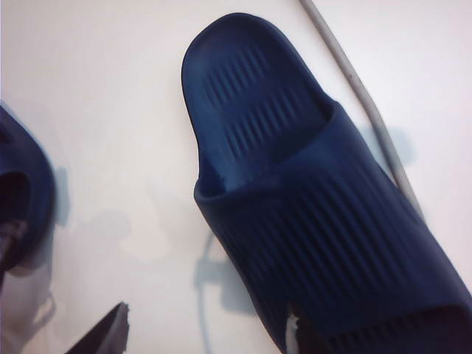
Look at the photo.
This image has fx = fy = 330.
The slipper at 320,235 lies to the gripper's right.
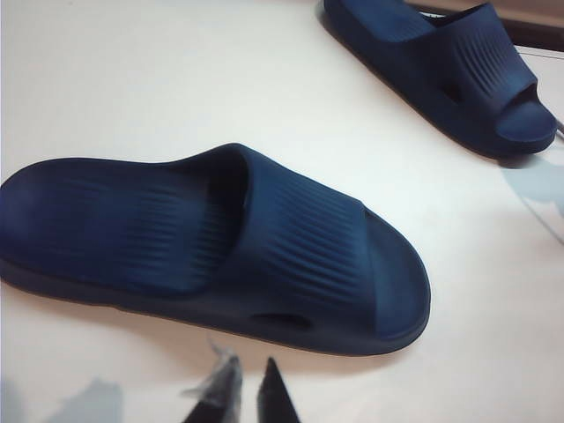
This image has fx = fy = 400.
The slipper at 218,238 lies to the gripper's left.
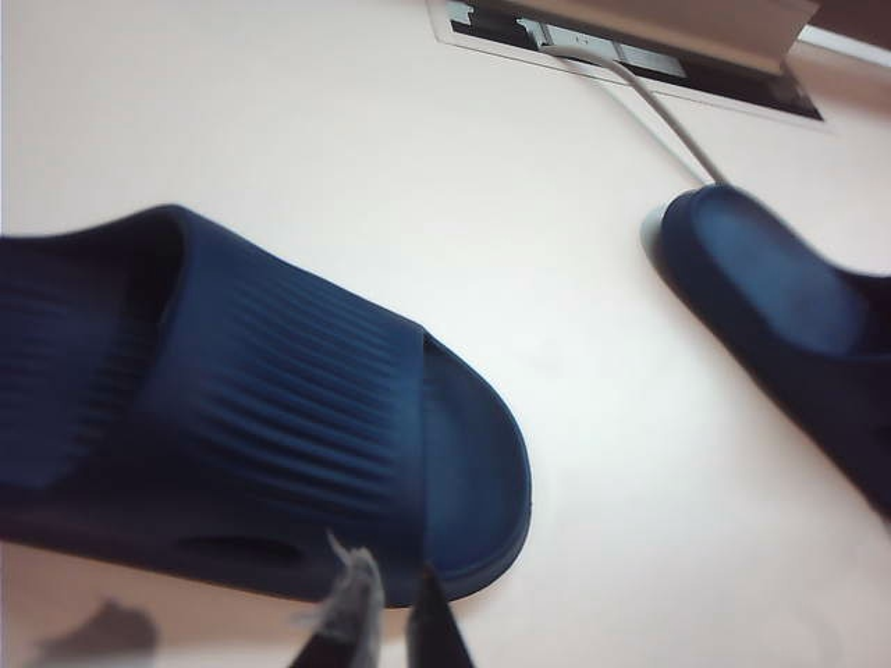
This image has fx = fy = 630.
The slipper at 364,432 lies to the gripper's left.
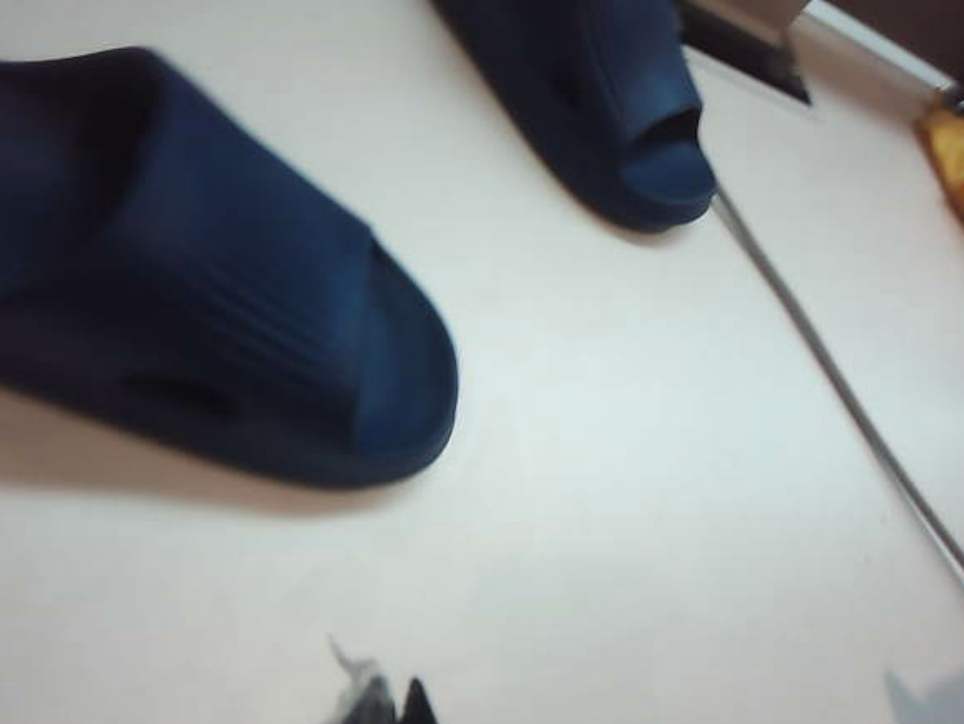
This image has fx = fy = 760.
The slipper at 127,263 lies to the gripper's left.
